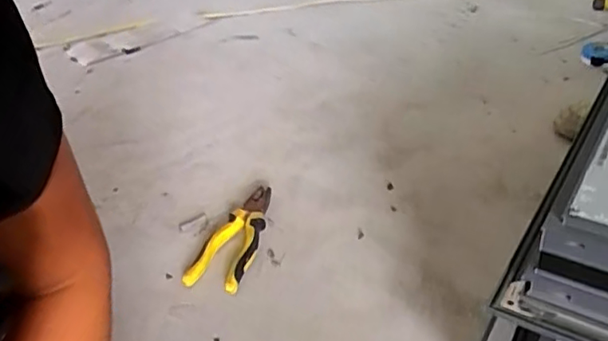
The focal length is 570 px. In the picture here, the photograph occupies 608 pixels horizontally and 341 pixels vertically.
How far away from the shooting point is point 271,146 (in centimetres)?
90.1

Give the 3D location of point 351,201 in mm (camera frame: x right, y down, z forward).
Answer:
(64, 42, 778)

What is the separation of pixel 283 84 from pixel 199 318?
56.6 centimetres

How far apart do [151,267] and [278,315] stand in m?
0.189

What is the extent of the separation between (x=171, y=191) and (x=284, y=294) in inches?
10.32

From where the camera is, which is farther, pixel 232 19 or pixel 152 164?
pixel 232 19

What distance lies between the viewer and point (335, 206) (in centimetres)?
77.3

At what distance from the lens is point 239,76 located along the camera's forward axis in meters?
1.056

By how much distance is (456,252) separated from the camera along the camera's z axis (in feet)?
2.290

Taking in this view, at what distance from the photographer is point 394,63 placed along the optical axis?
44.25 inches

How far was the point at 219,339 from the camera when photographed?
0.608 meters

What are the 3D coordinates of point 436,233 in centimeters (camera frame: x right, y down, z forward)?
(16.7, 7.9, 71.9)

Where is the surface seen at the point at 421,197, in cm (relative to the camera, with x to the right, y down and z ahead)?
(15.7, 3.7, 76.6)

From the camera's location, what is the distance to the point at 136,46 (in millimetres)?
1255

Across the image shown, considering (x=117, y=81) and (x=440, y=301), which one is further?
(x=117, y=81)

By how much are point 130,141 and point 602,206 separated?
2.349 feet

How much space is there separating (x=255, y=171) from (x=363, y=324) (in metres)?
0.325

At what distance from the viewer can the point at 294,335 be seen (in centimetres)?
61.1

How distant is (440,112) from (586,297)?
0.641 meters

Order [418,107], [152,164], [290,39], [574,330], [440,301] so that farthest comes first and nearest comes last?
1. [290,39]
2. [418,107]
3. [152,164]
4. [440,301]
5. [574,330]

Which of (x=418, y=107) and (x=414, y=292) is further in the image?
(x=418, y=107)

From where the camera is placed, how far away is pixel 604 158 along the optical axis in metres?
0.419

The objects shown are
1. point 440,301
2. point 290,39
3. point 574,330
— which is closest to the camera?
point 574,330
